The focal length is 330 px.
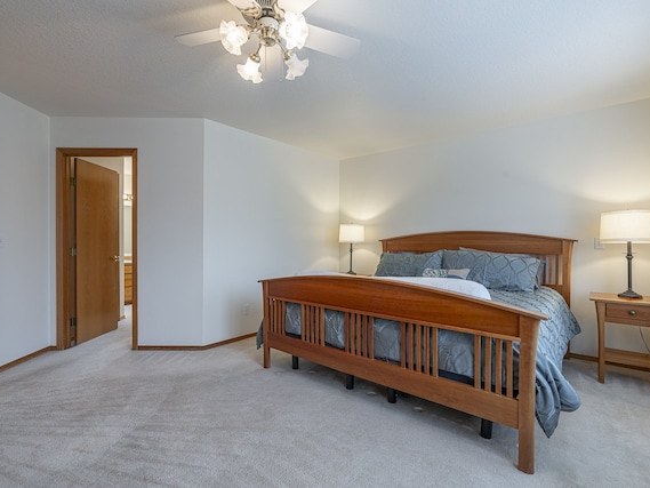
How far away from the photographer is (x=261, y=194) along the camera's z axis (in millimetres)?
3899

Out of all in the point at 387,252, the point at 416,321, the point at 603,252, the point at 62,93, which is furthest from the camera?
the point at 387,252

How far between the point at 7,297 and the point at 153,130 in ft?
6.41

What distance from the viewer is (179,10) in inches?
67.5

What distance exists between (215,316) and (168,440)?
1.73 metres

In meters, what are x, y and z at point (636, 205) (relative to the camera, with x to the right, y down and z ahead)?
(2.68, -0.33, 2.98)

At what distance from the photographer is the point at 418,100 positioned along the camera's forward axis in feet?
9.45

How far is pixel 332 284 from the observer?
7.90 feet

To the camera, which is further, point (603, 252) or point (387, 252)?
point (387, 252)

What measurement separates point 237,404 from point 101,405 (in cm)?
89

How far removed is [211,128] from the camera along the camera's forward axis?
336cm

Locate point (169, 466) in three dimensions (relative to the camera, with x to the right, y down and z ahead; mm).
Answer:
(-744, 1064, 1552)

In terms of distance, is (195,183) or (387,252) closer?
(195,183)

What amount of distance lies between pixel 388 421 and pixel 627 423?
143cm

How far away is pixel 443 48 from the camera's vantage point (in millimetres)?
2100

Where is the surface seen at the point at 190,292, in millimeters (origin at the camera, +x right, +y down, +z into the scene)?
(-1372, 487, 3305)

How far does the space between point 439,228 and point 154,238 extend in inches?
125

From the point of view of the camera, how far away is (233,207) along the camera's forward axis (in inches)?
142

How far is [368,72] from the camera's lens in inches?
93.7

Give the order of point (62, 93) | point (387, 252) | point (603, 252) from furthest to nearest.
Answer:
point (387, 252) → point (603, 252) → point (62, 93)

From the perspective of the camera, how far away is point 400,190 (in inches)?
172

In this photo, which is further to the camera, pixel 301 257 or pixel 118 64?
pixel 301 257

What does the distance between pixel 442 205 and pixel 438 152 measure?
2.10 feet
